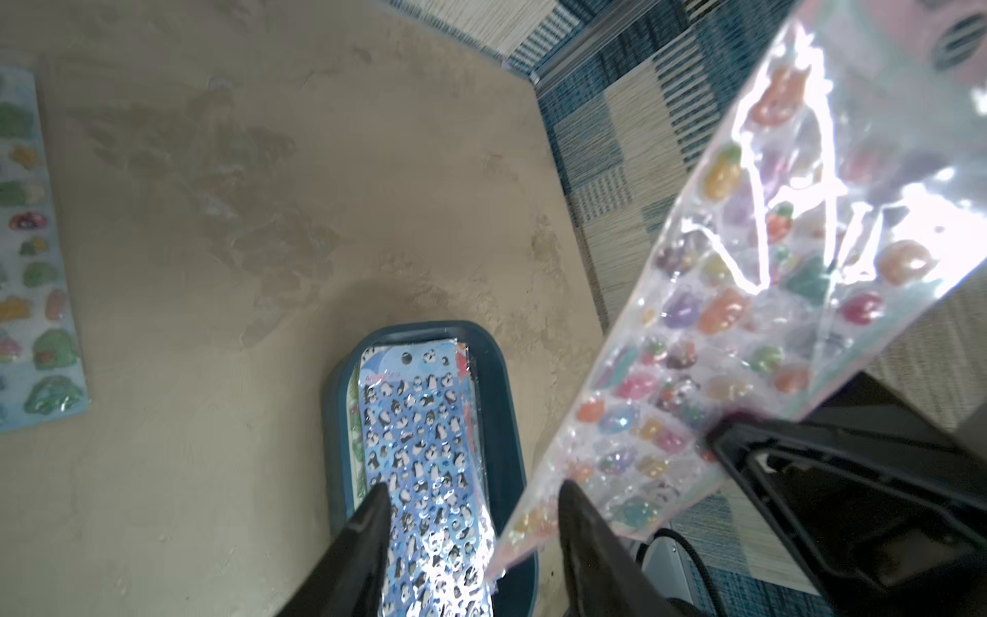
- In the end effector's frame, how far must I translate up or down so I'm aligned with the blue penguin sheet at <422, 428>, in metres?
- 0.127 m down
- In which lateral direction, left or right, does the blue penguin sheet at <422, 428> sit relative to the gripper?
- left
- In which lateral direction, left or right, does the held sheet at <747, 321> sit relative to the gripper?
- right
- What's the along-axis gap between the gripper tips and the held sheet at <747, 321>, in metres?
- about 0.031 m
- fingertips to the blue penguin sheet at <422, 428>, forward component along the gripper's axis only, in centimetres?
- about 14.6 cm
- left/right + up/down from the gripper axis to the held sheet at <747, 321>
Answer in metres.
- 0.084 m right, 0.034 m up
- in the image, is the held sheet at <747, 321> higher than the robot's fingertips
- yes
